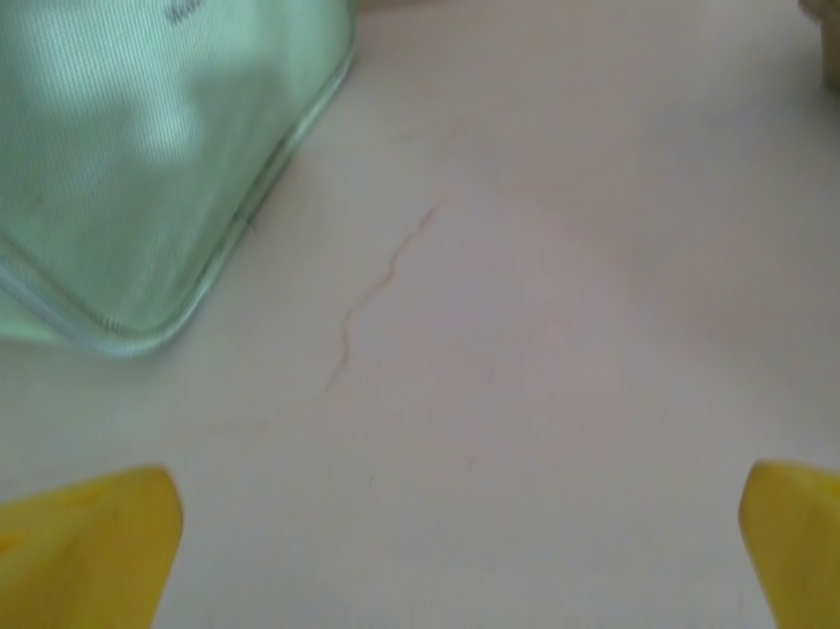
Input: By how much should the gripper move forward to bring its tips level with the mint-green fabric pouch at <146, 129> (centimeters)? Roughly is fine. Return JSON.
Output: {"value_cm": 13}
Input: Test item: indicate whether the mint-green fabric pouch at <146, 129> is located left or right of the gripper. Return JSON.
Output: {"value": "left"}
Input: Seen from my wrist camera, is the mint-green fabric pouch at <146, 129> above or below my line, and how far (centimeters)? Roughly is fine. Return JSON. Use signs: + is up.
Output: {"up_cm": 4}
